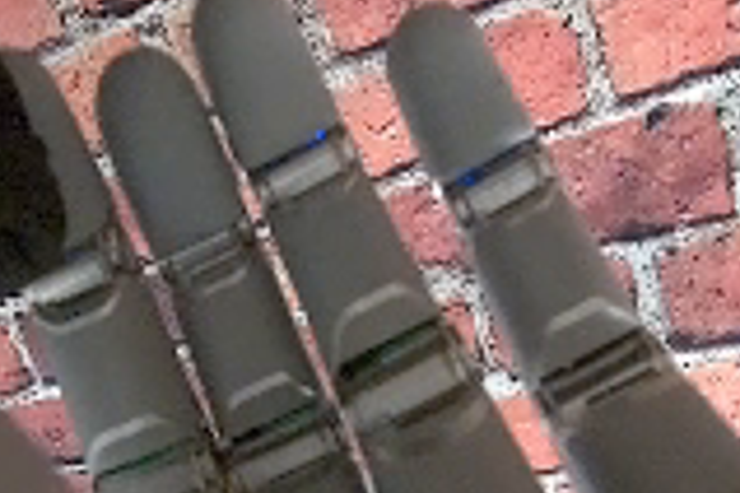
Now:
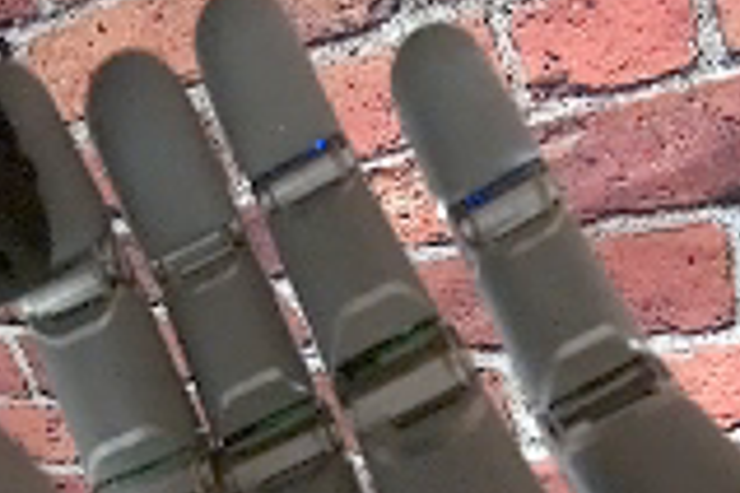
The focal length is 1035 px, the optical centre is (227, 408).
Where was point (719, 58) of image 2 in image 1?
[608, 103]
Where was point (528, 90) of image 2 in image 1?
hidden
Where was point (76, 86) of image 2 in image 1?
out of view
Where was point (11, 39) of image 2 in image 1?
out of view
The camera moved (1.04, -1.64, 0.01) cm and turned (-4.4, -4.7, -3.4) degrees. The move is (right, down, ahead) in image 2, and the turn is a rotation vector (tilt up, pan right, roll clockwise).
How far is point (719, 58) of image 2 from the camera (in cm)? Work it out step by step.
In image 1: (608, 103)
Lens distortion: small, but non-square pixels can throw off triangulation
Depth by eye ≈ 51.7 cm
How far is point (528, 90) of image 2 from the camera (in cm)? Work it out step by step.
In image 1: hidden, so can't triangulate
Depth by eye ≈ 56.6 cm
